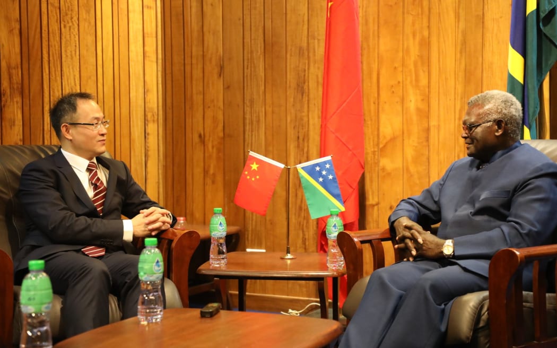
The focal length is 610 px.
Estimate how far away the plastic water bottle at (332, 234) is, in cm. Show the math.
Edge pixels: (333, 208), (335, 270)
Actual span across the line of sight: about 30.1 cm
Span in the image = sqrt((335 - 333)^2 + (270 - 208)^2) = 62 px
Distance from the camera = focal length * actual span / span in the image = 610 * 30.1 / 62 = 296.1 cm
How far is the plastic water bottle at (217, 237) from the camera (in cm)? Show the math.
Edge pixels: (218, 207), (217, 266)
Actual span across the line of sight: about 29.3 cm
Span in the image = sqrt((218 - 217)^2 + (266 - 207)^2) = 59 px
Distance from the camera = focal length * actual span / span in the image = 610 * 29.3 / 59 = 302.9 cm
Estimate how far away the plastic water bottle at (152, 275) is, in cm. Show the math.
Edge pixels: (151, 237), (150, 323)
Actual span across the line of sight: about 29.5 cm
Span in the image = sqrt((151 - 150)^2 + (323 - 237)^2) = 86 px
Distance from the camera = focal length * actual span / span in the image = 610 * 29.5 / 86 = 209.2 cm
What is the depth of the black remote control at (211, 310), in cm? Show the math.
Edge pixels: (201, 317), (219, 303)
Actual span across the line of sight: about 8.1 cm
Span in the image = sqrt((219 - 201)^2 + (317 - 303)^2) = 23 px
Distance from the camera = focal length * actual span / span in the image = 610 * 8.1 / 23 = 214.8 cm
